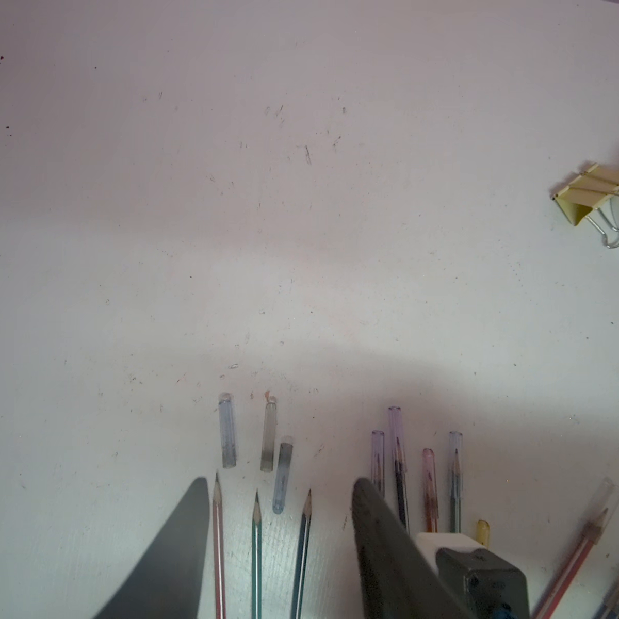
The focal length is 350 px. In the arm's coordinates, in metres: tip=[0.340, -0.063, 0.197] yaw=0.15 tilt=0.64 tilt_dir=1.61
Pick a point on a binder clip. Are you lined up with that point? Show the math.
Binder clip: pixel (600, 183)
Going straight down, the gripper lands at: (261, 413)
Offset right in the image ≈ 0.292 m
Offset up in the image ≈ 0.181 m
Image right, in the arm's axes = (cos(yaw), sin(yaw)) = (cos(0.15), sin(0.15)) = (0.989, 0.149)
Image up, in the arm's axes = (-sin(yaw), cos(yaw)) = (-0.149, 0.989)
Move = offset right · image right + offset up · image up = 0.292 · (0.989, 0.149) + 0.181 · (-0.149, 0.989) = (0.262, 0.223) m
Target = tip + move = (0.340, -0.063) + (0.262, 0.223) = (0.602, 0.160) m
Distance to move = √(0.262² + 0.223²) = 0.344 m
Lined up (within 0.02 m)? 0.344 ≥ 0.02, so no
